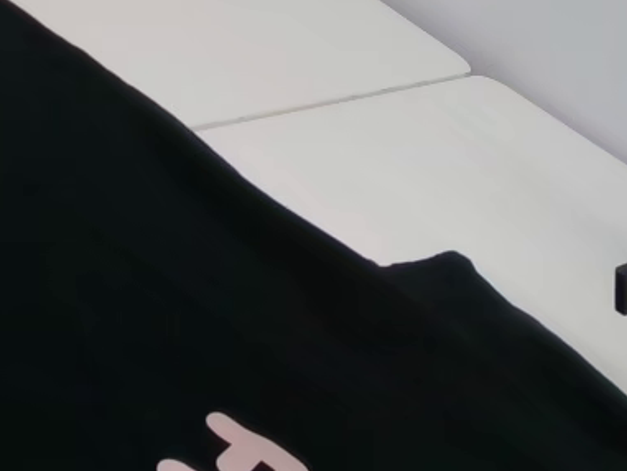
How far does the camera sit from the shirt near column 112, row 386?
38.6 centimetres.
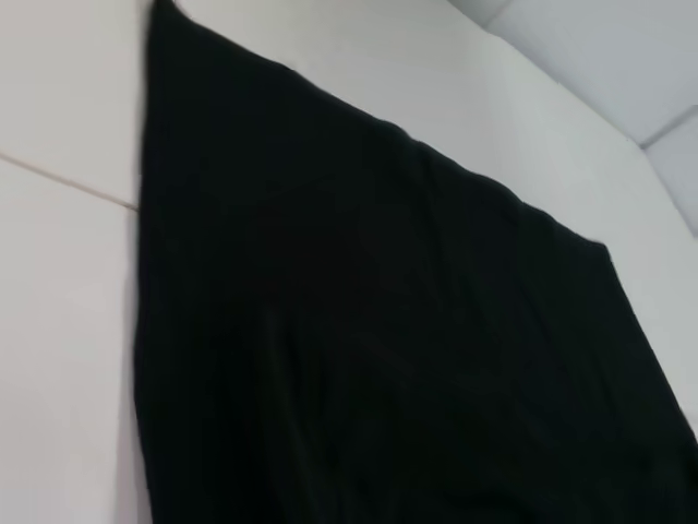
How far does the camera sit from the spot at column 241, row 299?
32.7 centimetres.
